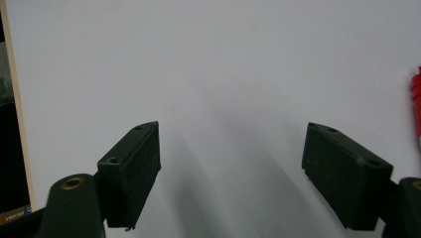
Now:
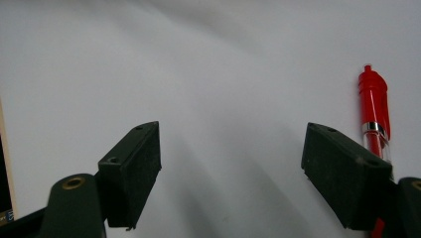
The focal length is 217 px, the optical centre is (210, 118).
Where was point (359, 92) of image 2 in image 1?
[414, 98]
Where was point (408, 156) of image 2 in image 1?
out of view
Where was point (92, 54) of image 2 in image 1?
[112, 47]
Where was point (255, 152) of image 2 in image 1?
[293, 162]
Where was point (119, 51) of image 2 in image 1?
[140, 45]
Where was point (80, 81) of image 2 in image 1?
[100, 77]
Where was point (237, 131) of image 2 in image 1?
[272, 137]
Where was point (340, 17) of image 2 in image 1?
[384, 10]
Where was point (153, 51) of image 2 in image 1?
[176, 45]
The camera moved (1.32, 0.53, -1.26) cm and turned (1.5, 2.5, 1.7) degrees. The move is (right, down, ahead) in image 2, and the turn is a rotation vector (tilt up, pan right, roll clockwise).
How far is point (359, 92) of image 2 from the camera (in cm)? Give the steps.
Match in image 1: (414, 98)
Lens distortion: small
Without the rotation = (414, 98) rotated by (-1.5, -2.5, -1.7) degrees = (396, 99)
Shift in x = 396 - 359 = 37 px
Pixels from centre = 396 - 210 = 186 px
Depth = (focal length * move right - pixels from centre * move ahead) / shift = (217 * 1.32 - 186 * (-1.26)) / 37 = (286.44 - (-234.36)) / 37 = 520.8 / 37 = 14.1 cm
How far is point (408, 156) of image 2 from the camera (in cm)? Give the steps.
Match in image 1: out of view, so can't triangulate
Depth: about 12.2 cm
